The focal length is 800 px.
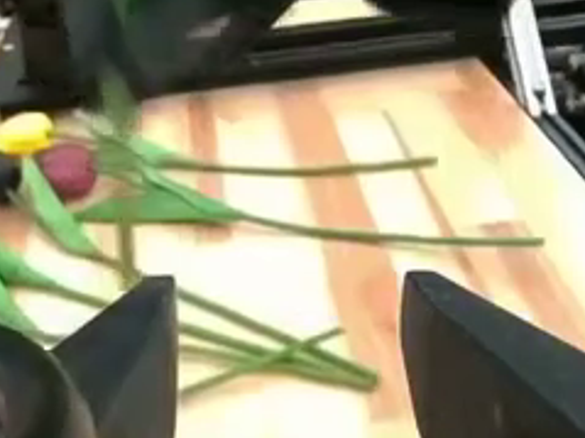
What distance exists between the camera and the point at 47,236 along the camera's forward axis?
1.690 feet

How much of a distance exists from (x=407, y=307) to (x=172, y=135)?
52.8 centimetres

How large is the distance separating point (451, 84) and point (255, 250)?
10.26 inches

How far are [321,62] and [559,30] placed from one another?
0.210 meters

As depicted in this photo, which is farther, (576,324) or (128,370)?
(576,324)

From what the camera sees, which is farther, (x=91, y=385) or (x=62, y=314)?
(x=62, y=314)

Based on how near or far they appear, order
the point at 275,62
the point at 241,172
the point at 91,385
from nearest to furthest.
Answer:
the point at 91,385 < the point at 241,172 < the point at 275,62

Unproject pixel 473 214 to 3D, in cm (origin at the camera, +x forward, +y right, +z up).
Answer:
(51.2, 11.3, 0.4)

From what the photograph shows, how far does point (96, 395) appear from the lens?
7.0 centimetres

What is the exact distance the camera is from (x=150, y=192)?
540 millimetres

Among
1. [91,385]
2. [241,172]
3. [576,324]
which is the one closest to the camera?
[91,385]

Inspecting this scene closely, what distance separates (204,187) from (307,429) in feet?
0.727

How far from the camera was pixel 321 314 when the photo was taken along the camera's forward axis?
0.445 m

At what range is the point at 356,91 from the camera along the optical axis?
657mm

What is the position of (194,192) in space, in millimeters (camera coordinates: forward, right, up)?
(536, -68, 19)

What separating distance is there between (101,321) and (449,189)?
46.6 cm

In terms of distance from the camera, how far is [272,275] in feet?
1.556

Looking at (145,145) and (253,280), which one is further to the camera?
(145,145)

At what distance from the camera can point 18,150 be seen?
55.9cm

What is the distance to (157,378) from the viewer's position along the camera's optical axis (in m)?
0.085

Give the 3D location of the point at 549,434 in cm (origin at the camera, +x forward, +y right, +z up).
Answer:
(7.1, 2.2, -1.8)

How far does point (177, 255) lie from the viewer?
49.3cm

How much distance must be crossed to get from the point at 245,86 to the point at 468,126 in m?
0.192
